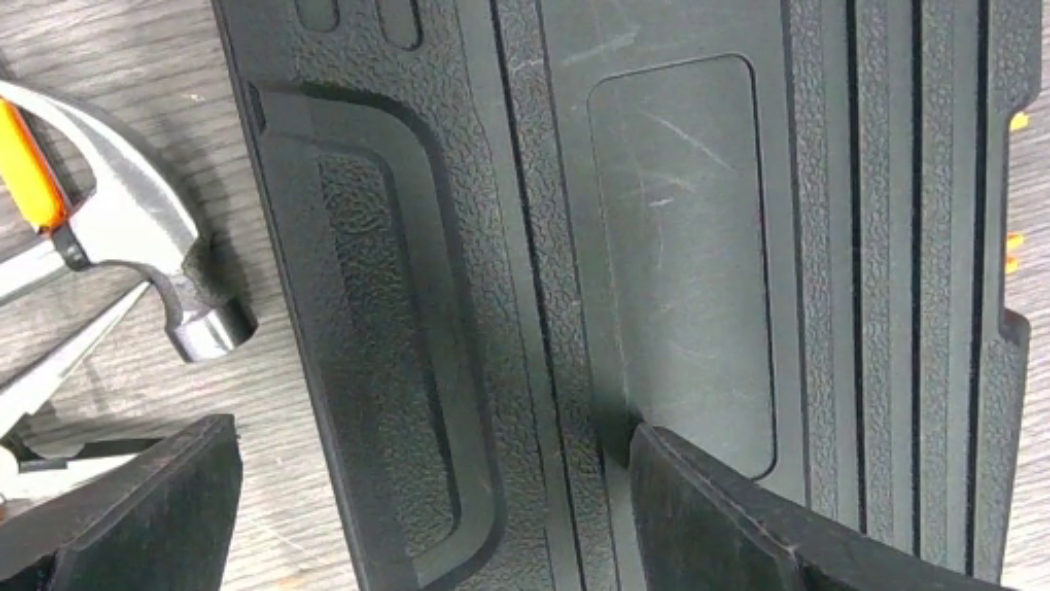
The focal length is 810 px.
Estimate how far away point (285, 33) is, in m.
0.12
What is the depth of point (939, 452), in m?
0.16
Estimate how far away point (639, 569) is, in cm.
15.9
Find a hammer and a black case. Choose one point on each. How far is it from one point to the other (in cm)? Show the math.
Hammer: pixel (134, 223), depth ≈ 17.5 cm
Black case: pixel (628, 130), depth ≈ 13.3 cm
Offset in the image plane ≈ 9.8 cm
Depth offset = 17.5 − 13.3 = 4.2 cm
Distance = √(offset in the image plane² + depth offset²) = √(9.8² + 4.2²) = 10.7 cm
